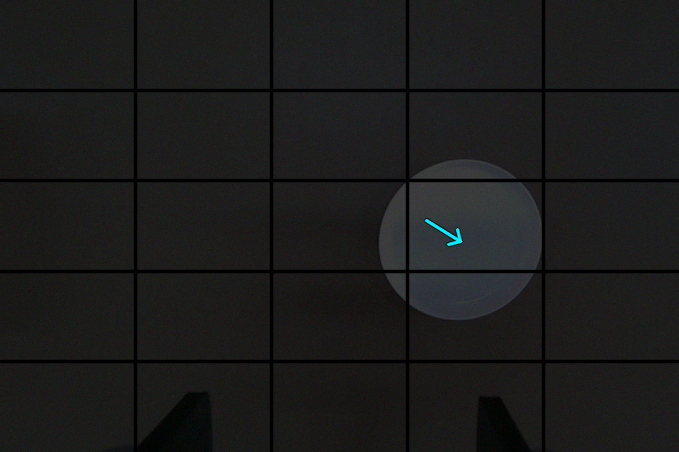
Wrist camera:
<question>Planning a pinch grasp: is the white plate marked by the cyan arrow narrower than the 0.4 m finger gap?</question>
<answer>yes</answer>
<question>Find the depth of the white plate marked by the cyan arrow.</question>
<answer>0.521 m</answer>
